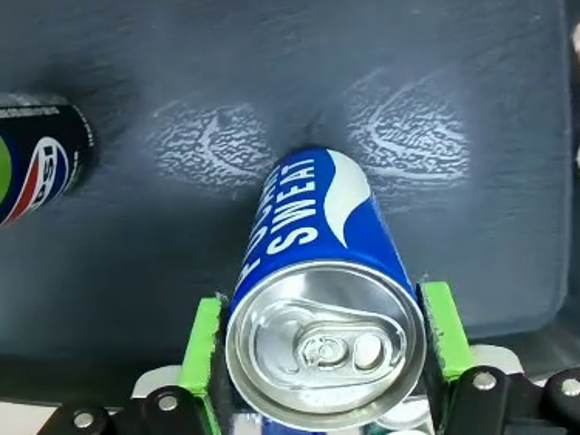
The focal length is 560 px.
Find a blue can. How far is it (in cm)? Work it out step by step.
Position in the image: (324, 333)
Edges: (235, 289), (412, 289)
Size in pixels = 412 - 235 = 177 px
Physical size ~ 4.4 cm
Depth = focal length * physical size / size in pixels = 560 * 4.4 / 177 = 13.9 cm
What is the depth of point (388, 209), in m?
0.270
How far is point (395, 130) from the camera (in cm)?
26.6
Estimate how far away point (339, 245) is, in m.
0.140
